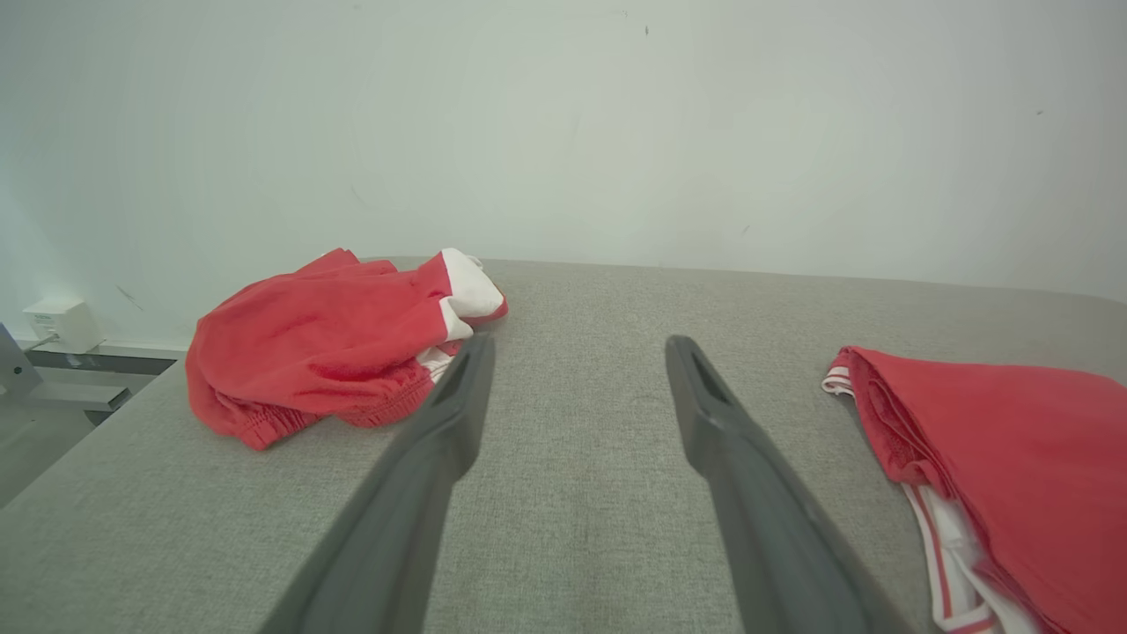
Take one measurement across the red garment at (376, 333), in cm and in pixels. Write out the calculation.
Real size ~ 21.9 cm
Edges: (187, 372), (507, 306)
Apparent size = sqrt((507 - 187)**2 + (372 - 306)**2) = 327 px
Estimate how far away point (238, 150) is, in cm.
60.8
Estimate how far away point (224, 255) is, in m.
0.69
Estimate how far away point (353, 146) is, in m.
0.60
